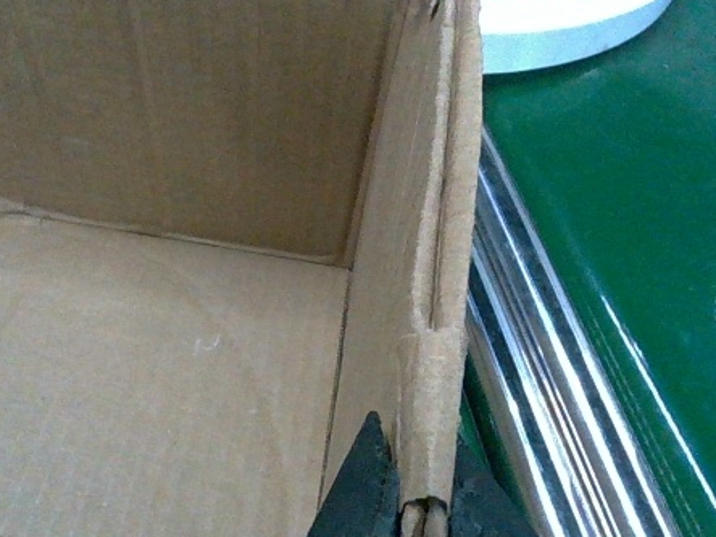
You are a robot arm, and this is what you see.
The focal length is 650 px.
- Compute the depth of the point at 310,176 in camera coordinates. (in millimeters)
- approx. 266 millimeters
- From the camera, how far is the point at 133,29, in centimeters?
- approx. 22.1 centimeters
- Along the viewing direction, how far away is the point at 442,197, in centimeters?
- approx. 10.9 centimeters
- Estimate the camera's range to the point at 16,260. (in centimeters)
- approx. 30.1 centimeters
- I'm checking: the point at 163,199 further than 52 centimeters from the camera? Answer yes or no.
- no
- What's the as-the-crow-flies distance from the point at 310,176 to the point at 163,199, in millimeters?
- approx. 72 millimeters
